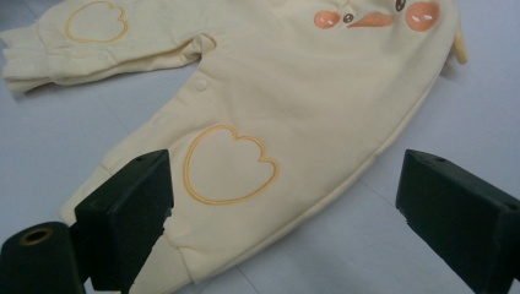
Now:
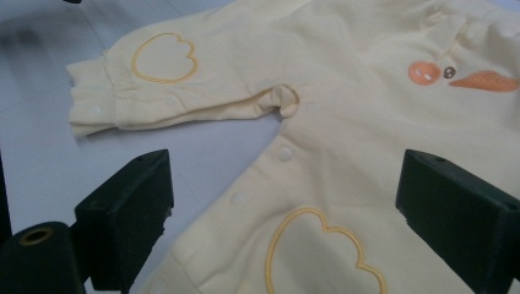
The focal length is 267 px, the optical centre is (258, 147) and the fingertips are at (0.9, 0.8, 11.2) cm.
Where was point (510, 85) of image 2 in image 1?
[389, 20]
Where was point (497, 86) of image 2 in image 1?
[380, 22]
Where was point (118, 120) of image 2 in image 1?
[52, 73]
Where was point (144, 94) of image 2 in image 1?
[76, 51]
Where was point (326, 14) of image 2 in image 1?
out of view
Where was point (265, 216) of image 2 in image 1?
[183, 131]
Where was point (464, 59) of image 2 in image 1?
[359, 6]
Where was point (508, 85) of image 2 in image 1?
[387, 20]
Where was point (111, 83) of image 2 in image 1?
[44, 44]
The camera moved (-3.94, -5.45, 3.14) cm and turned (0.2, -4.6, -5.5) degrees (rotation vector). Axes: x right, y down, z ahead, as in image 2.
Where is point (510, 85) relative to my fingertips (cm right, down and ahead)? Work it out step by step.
Match in image 1: (389, 20)
Lens distortion: small
Without the rotation = (389, 20) rotated by (-0.2, 4.6, 5.5) degrees = (429, 30)
Shift in x = 429 - 510 = -81 px
Pixels from centre = 429 - 258 = 171 px
Depth = (focal length × move right - pixels from centre × move ahead) / shift = (267 × (-3.94) - 171 × 3.14) / (-81) = (-1051.98 - 536.94) / (-81) = -1588.92 / (-81) = 19.6 cm
Right of the camera ≈ 18.7 cm
Down from the camera ≈ -4.6 cm
From the fingertips = (right, down, depth) - fingertips = (18.7, -4.6, 19.6) - (0.9, 0.8, 11.2) = (17.8, -5.4, 8.4) cm
Between the fingers? no
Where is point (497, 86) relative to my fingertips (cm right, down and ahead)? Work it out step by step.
Match in image 1: (380, 22)
Lens distortion: small
Without the rotation = (380, 22) rotated by (-0.2, 4.6, 5.5) degrees = (419, 32)
Shift in x = 419 - 497 = -78 px
Pixels from centre = 419 - 258 = 161 px
Depth = (focal length × move right - pixels from centre × move ahead) / shift = (267 × (-3.94) - 161 × 3.14) / (-78) = (-1051.98 - 505.54) / (-78) = -1557.52 / (-78) = 20.0 cm
Right of the camera ≈ 18.1 cm
Down from the camera ≈ -4.6 cm
From the fingertips = (right, down, depth) - fingertips = (18.1, -4.6, 20.0) - (0.9, 0.8, 11.2) = (17.2, -5.4, 8.8) cm
Between the fingers? no
